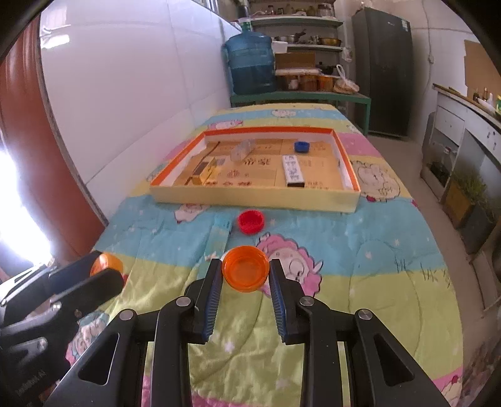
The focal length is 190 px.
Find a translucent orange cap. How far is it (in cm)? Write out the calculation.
Position in the image: (246, 266)
Edges: (245, 245), (245, 292)
Span in pixels = 292 - 245 = 47 px
Real span ≈ 3.0 cm
Distance = focal length · real span / span in pixels = 190 · 3.0 / 47 = 12.1 cm
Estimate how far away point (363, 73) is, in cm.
129.5
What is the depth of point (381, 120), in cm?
149.9
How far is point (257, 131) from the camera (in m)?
0.399
